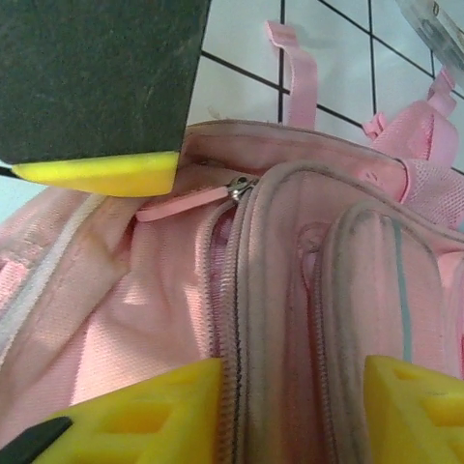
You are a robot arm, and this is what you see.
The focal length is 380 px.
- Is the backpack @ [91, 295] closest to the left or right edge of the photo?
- left
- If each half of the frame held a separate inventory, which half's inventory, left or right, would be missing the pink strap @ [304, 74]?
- left
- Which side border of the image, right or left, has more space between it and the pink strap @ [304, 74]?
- left
